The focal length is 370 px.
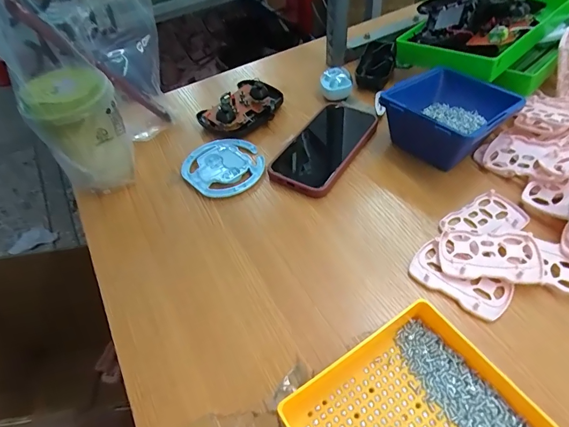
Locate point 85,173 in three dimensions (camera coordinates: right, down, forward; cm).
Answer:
(-23.9, -4.8, 45.1)

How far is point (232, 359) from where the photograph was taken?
33.3 centimetres

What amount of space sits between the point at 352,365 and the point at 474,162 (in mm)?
301

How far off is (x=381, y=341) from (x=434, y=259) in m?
0.110

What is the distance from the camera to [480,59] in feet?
1.567

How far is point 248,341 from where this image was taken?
341 mm

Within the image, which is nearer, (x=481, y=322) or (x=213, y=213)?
(x=481, y=322)

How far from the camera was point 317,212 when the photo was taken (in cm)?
41.9

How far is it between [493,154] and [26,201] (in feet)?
5.488

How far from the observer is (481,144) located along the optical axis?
46.8 cm

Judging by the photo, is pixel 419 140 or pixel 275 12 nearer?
pixel 419 140

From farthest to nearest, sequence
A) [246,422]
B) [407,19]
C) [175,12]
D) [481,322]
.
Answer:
[175,12] > [407,19] > [481,322] > [246,422]

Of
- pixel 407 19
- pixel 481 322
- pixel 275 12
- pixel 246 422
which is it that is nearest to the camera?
pixel 246 422

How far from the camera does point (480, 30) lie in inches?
20.89

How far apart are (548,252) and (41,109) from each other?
512mm

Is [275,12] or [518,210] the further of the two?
[275,12]

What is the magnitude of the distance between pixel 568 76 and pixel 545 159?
7.88 inches

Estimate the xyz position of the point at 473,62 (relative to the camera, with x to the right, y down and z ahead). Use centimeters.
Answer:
(24.4, -19.5, 48.3)

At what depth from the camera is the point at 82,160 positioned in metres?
0.436

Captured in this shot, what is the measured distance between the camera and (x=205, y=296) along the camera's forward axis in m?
0.386

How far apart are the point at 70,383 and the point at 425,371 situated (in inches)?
40.56

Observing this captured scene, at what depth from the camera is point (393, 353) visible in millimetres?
309

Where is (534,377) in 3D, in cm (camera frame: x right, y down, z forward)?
(20.5, 13.4, 30.7)
